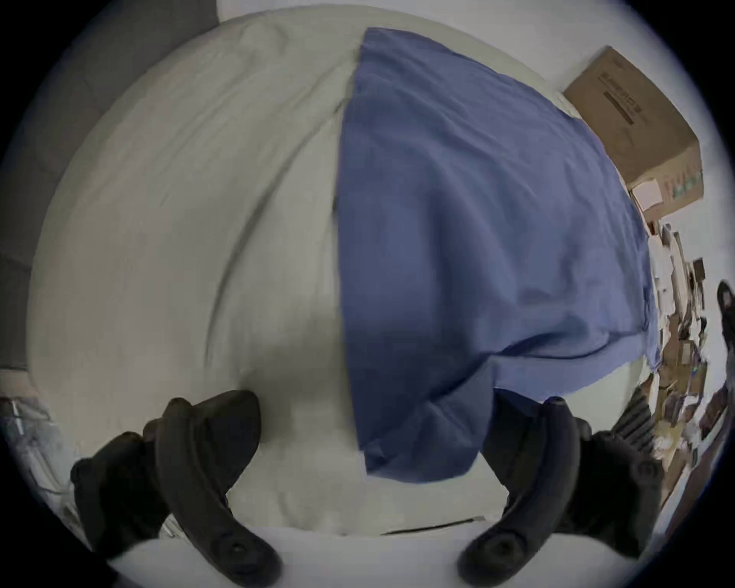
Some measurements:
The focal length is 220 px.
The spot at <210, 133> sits 8.7 cm from the camera.
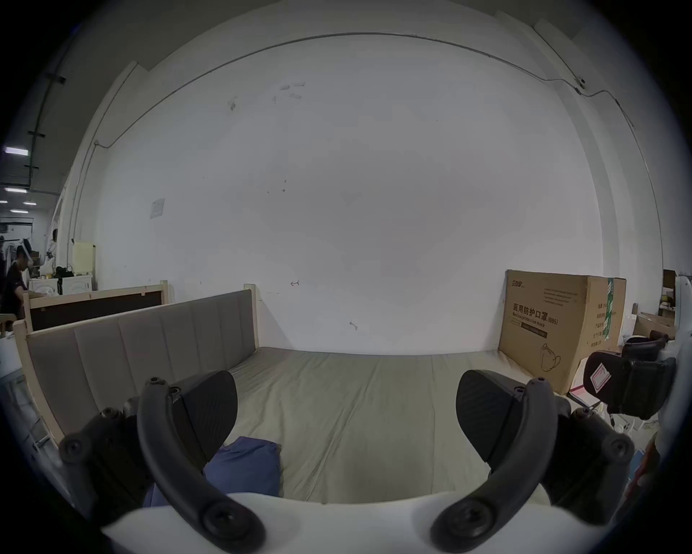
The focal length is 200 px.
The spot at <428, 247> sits 104.2 cm from the camera.
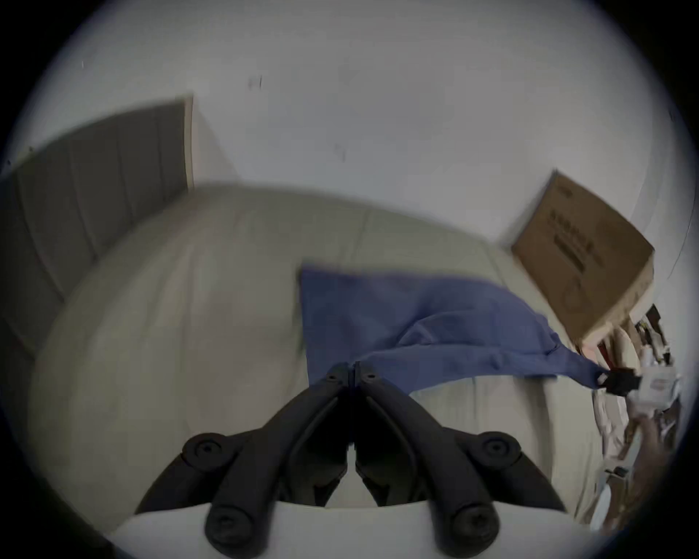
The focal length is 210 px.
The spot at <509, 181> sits 63.3 cm from the camera.
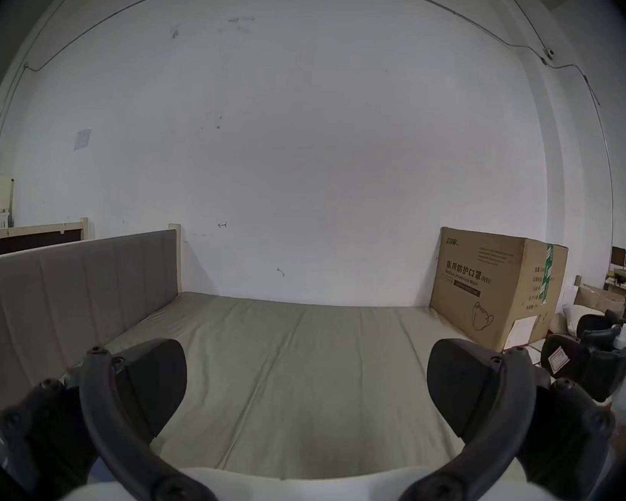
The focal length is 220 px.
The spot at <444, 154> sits 109.1 cm from the camera.
